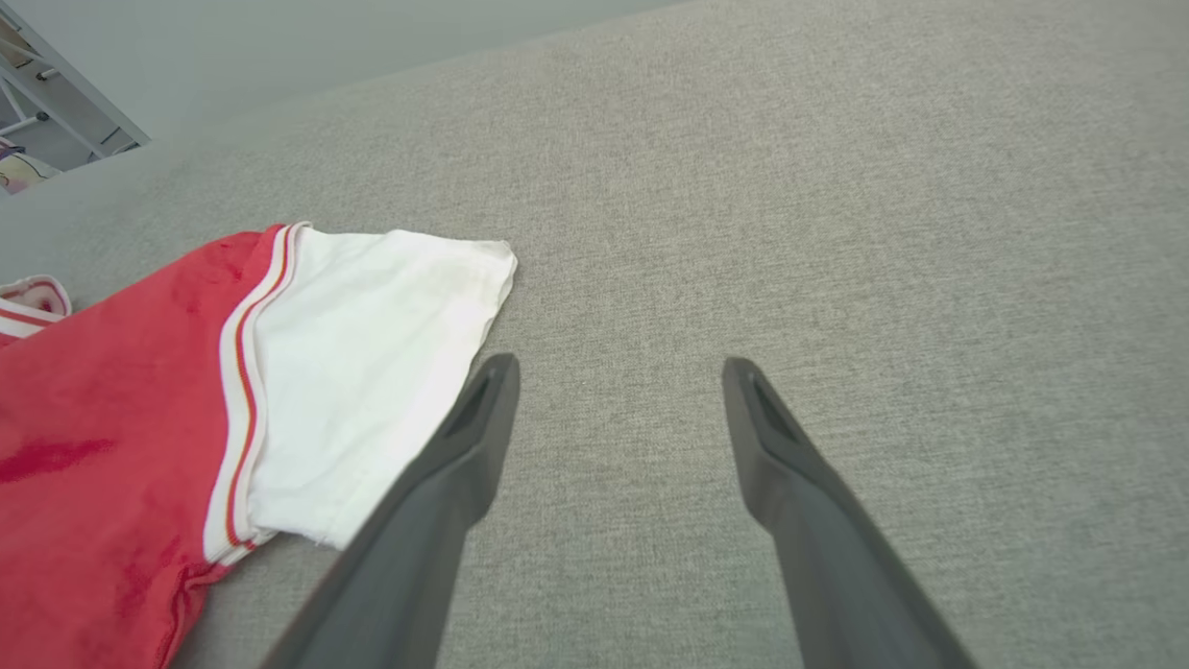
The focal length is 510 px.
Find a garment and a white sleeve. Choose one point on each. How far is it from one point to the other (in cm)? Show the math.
Garment: at (114, 405), depth ≈ 20.8 cm
White sleeve: at (373, 327), depth ≈ 21.6 cm
Difference across the image ≈ 11.5 cm
Depth difference = 21.6 - 20.8 = 0.8 cm
Total distance = √(difference across the image² + depth difference²) = √(11.5² + 0.8²) = 11.5 cm
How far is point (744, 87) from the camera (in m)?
0.263
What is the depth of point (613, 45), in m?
0.326
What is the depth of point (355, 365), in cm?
20.8
